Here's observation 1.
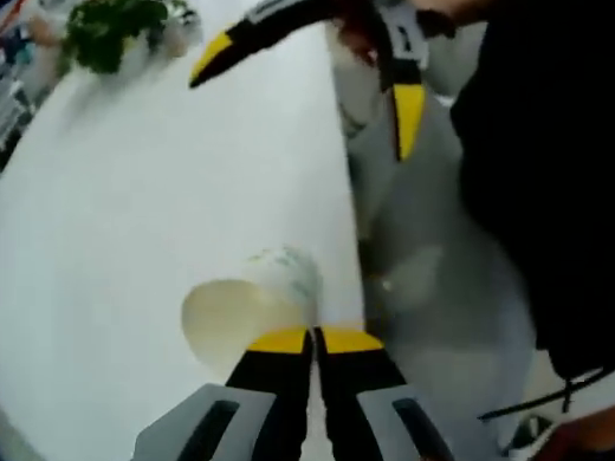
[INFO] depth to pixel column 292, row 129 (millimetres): 397
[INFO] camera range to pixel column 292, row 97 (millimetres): 432
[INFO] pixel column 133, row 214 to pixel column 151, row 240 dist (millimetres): 65
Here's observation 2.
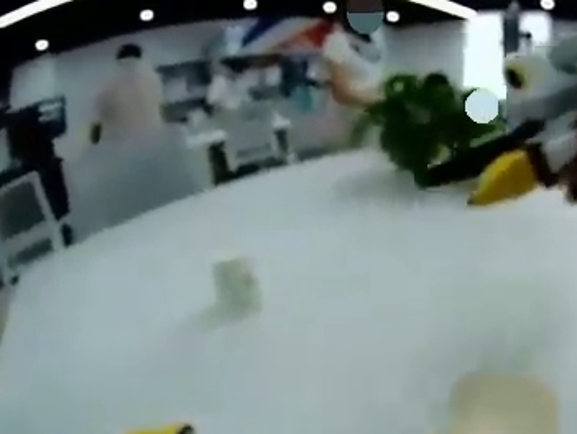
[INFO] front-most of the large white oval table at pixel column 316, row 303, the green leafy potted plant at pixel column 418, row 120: large white oval table
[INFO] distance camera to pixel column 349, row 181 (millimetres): 1017
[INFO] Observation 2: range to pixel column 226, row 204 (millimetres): 987
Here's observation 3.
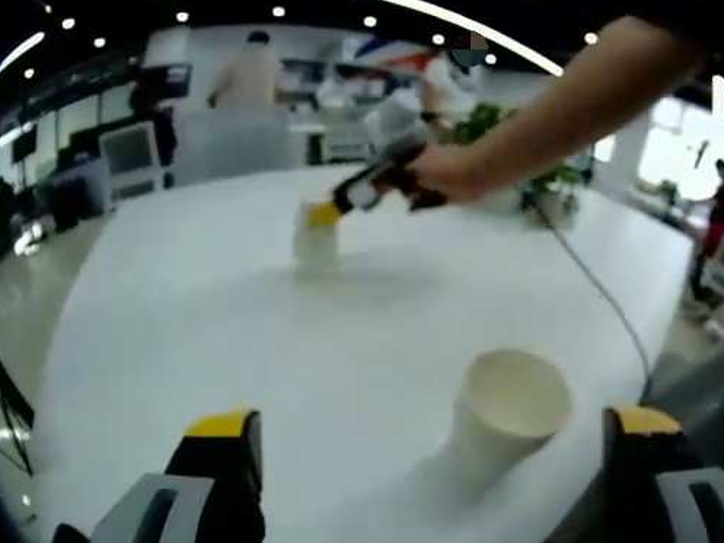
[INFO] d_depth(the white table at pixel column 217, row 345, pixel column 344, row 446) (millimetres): 96
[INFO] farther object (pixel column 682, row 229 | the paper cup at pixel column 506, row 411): pixel column 682, row 229
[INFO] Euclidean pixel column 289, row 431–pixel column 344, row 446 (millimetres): 51
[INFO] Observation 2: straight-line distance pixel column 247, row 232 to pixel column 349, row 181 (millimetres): 397
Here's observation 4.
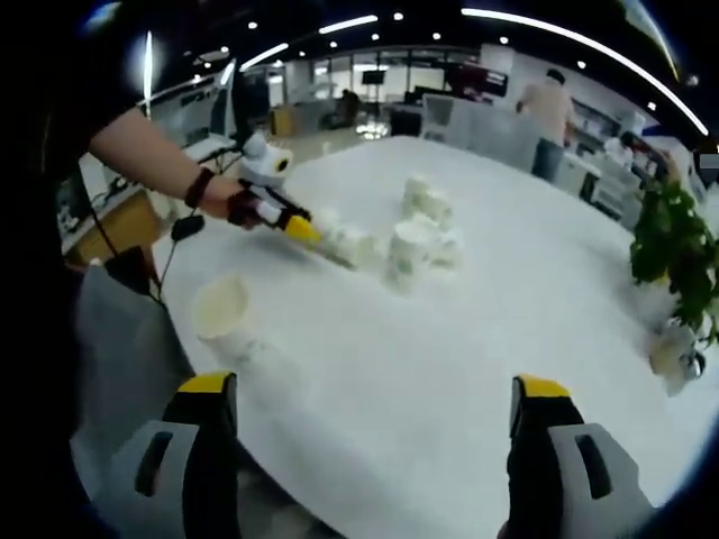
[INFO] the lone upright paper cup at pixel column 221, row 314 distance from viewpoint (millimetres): 182
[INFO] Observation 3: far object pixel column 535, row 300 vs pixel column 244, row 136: pixel column 244, row 136
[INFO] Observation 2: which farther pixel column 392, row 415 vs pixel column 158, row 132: pixel column 158, row 132
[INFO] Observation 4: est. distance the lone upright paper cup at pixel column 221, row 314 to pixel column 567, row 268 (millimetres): 574
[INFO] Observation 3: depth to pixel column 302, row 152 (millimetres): 2741
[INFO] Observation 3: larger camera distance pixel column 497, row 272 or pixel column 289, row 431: pixel column 497, row 272
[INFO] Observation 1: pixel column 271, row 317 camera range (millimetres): 101
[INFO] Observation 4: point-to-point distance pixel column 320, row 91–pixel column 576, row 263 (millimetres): 6056
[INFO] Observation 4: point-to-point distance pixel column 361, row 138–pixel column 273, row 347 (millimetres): 4621
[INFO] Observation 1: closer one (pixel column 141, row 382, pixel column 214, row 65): pixel column 214, row 65
